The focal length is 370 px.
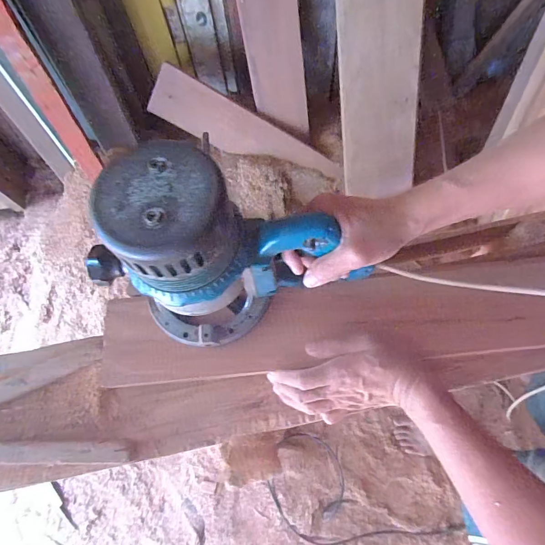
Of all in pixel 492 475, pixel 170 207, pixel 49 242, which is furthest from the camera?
pixel 49 242

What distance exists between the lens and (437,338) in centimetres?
43.6

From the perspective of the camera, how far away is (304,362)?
428 mm

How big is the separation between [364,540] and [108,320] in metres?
0.964

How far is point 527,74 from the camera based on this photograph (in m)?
0.824

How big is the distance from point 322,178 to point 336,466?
0.866 m

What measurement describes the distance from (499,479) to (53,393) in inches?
18.76

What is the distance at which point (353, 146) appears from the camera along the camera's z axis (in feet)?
3.504

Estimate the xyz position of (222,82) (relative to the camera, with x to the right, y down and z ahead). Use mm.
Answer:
(-155, -589, 1133)

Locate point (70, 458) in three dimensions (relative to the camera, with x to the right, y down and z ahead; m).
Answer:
(-0.224, 0.207, 0.405)

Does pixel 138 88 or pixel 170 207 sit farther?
pixel 138 88

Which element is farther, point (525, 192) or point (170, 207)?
point (525, 192)

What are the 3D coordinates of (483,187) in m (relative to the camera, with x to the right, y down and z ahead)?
(0.192, -0.077, 0.332)

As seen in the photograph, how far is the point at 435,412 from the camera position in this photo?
0.352m

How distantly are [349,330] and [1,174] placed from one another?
1235mm

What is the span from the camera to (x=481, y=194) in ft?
1.101

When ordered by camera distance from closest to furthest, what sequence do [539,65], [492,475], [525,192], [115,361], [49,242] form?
[492,475]
[525,192]
[115,361]
[539,65]
[49,242]

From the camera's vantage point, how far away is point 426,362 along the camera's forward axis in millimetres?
440

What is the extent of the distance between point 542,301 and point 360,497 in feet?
2.793

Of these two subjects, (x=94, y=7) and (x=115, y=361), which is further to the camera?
(x=94, y=7)

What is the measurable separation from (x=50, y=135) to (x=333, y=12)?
2.723ft

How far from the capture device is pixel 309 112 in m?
1.160

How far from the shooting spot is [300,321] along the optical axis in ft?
1.449
